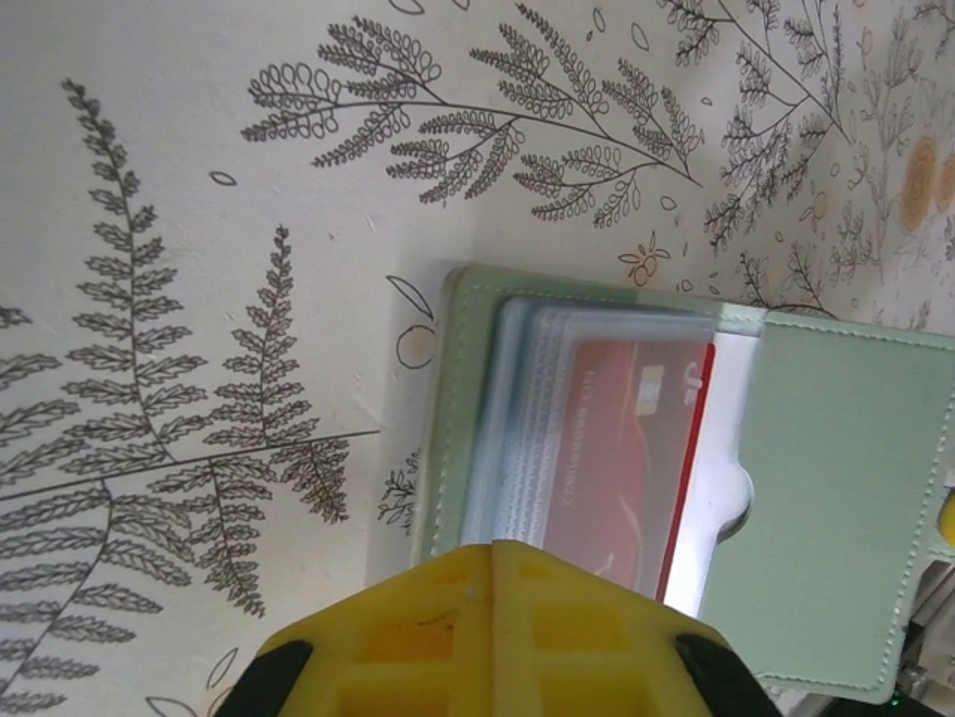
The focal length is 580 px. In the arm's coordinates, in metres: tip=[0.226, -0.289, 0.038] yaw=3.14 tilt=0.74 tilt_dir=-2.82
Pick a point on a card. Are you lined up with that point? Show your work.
Card: at (628, 448)
Going straight down, the gripper lands at: (421, 524)
Error right in the picture ≈ 0.042 m
Error up in the picture ≈ 0.008 m
Picture right, in the arm's axes = (cos(yaw), sin(yaw)) = (cos(3.14), sin(3.14)) = (-1.000, 0.002)
Picture up, in the arm's axes = (-sin(yaw), cos(yaw)) = (-0.002, -1.000)
Move = error right × picture right + error up × picture up = 0.042 × (-1.000, 0.002) + 0.008 × (-0.002, -1.000) = (-0.042, -0.008) m
New position = tip + move = (0.226, -0.289) + (-0.042, -0.008) = (0.184, -0.297) m
Distance to move = √((-0.042)² + (-0.008)²) = 0.043 m
Lined up (within 0.02 m)? 0.043 ≥ 0.02, so no
